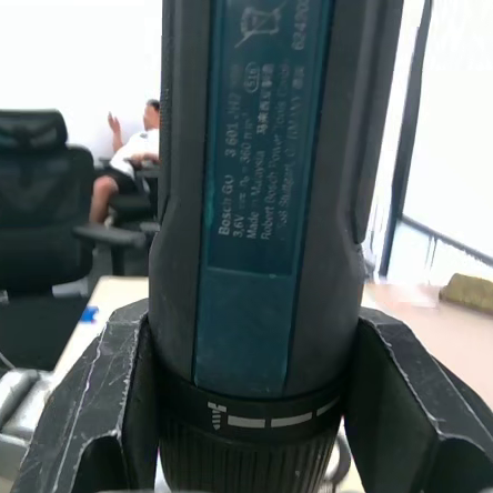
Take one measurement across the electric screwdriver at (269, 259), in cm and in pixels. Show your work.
Physical size ≈ 3.3 cm
Edges: (151, 253), (362, 264)
Size in the image = √((362 - 151)² + (264 - 253)²) = 211 px
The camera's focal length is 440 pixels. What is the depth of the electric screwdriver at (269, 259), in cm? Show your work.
Depth = focal length · physical size / size in the image = 440 · 3.3 / 211 = 6.9 cm
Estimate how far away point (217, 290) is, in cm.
6.5
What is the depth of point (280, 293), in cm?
6.4
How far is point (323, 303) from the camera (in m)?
0.066
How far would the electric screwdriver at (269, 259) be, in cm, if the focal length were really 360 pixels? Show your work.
Depth = focal length · physical size / size in the image = 360 · 3.3 / 211 = 5.6 cm
